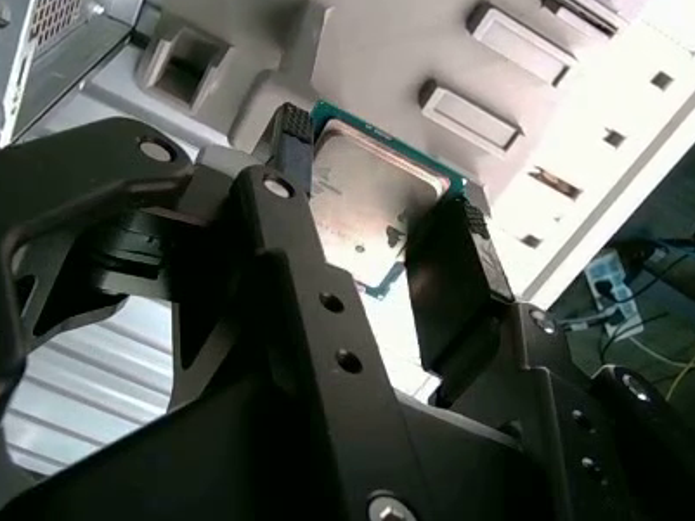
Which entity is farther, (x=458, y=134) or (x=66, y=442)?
(x=66, y=442)

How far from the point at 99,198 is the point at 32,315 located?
18 millimetres

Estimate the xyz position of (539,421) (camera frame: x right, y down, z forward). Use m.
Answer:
(0.026, 0.022, 0.095)

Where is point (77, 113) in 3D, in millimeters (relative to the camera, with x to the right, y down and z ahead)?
(-156, -85, 389)

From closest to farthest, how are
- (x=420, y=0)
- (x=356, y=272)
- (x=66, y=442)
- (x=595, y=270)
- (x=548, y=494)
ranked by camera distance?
1. (x=548, y=494)
2. (x=356, y=272)
3. (x=420, y=0)
4. (x=66, y=442)
5. (x=595, y=270)

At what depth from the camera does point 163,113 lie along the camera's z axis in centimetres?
39.0

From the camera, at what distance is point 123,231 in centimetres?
10.3

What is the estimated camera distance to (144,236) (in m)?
0.104

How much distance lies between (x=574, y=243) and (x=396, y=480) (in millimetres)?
394

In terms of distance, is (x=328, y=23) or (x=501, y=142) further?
(x=501, y=142)

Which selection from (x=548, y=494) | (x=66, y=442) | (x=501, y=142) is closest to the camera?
(x=548, y=494)

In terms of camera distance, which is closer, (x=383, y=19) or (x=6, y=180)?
(x=6, y=180)

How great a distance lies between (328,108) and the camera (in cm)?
14.5

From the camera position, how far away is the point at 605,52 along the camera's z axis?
0.363 m

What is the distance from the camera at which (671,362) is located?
1551 millimetres

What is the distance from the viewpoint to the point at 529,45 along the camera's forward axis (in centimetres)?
35.2

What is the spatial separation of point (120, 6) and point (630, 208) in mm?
316

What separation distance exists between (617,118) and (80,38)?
28.9cm

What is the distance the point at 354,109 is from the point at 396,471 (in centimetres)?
32.9

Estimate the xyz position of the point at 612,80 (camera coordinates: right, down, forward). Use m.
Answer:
(0.147, -0.100, 0.379)

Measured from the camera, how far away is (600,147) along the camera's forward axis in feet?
1.318

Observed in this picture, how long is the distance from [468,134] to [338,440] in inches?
12.90

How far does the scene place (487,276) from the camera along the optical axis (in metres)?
0.133
